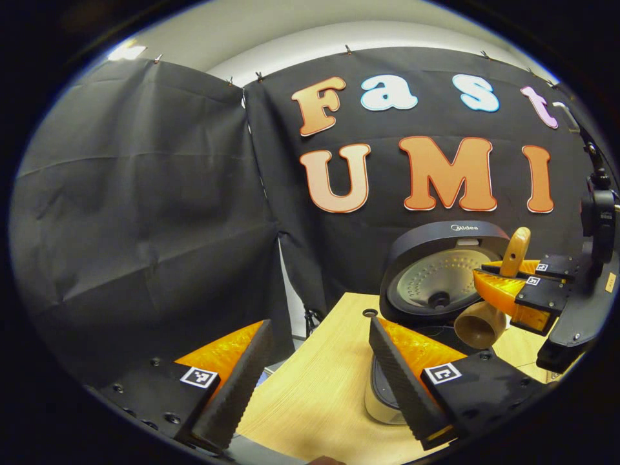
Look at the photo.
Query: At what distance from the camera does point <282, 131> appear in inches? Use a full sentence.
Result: The distance from the camera to point <282, 131> comes out to 36.9 in.
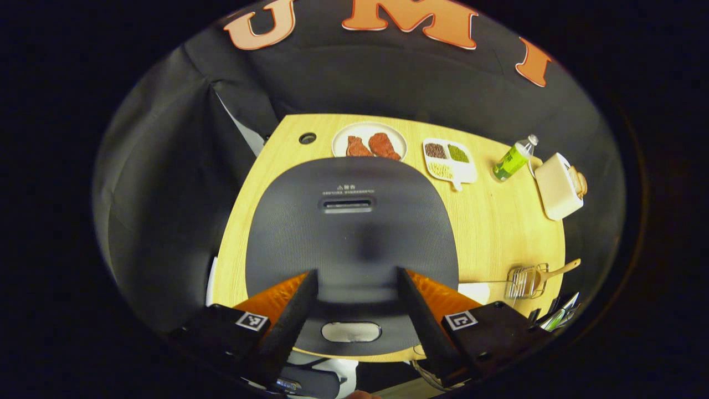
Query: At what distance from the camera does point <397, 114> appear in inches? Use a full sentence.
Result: The distance from the camera to point <397, 114> comes out to 21.5 in.
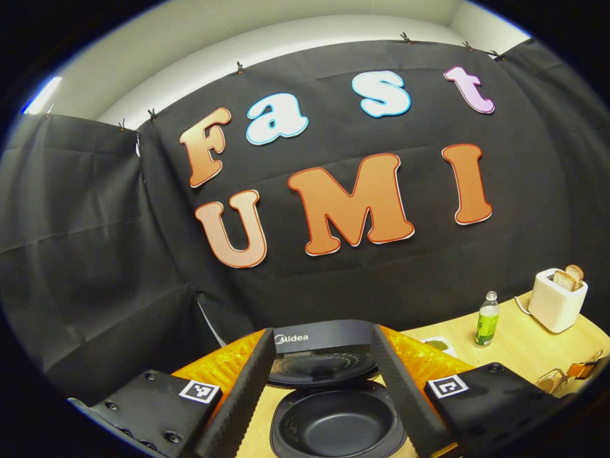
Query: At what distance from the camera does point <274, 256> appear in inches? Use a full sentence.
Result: The distance from the camera to point <274, 256> comes out to 31.1 in.
